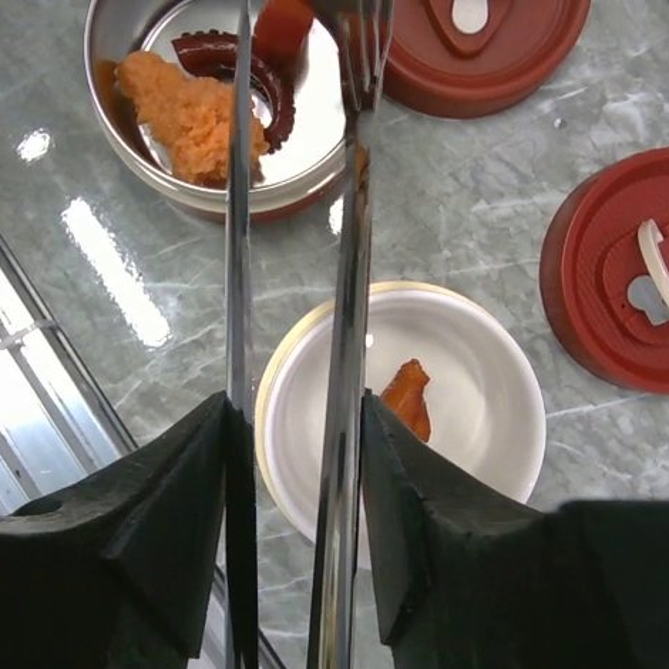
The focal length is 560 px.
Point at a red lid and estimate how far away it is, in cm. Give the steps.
Position in the image: (621, 316)
Edges: (649, 153), (649, 390)
Size in pixels = 390 − 153 = 237 px
Physical size ≈ 10.9 cm
Distance from the camera = focal length × physical size / size in pixels = 560 × 10.9 / 237 = 25.8 cm
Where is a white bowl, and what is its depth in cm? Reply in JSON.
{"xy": [484, 402], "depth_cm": 24.8}
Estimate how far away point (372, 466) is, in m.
0.115
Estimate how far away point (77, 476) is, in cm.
26.3
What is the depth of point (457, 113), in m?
0.261
